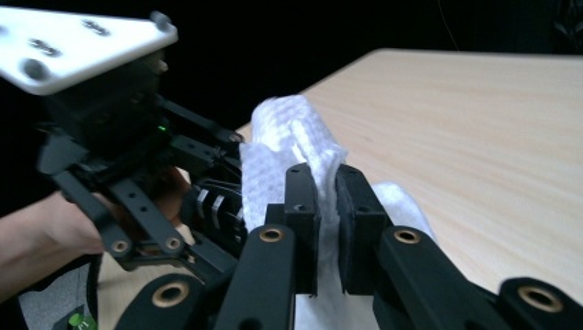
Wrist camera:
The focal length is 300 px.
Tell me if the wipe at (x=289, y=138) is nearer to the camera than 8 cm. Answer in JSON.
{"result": false}
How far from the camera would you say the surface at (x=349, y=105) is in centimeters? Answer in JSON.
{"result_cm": 45.7}
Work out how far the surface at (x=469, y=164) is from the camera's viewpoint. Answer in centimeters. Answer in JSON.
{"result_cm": 28.2}
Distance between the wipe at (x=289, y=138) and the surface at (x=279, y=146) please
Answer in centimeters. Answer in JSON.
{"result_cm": 0.6}
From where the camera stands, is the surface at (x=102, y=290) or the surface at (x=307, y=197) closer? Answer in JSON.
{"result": "surface at (x=307, y=197)"}
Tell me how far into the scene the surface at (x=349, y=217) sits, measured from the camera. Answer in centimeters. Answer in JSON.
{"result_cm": 7.8}
